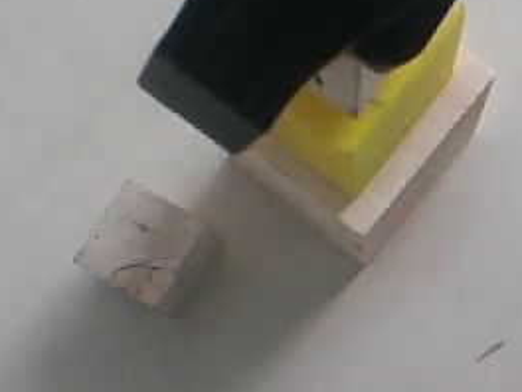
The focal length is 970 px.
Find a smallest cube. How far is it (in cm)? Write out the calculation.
Location: (147, 246)
Endpoints: (102, 219), (198, 281)
Apparent size = sqrt((198 - 102)^2 + (281 - 219)^2) = 114 px
Real size: about 4.8 cm
Depth = focal length * real size / apparent size = 970 * 4.8 / 114 = 40.8 cm
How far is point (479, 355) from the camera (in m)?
0.416
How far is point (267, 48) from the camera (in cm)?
15.8
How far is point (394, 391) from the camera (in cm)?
41.3
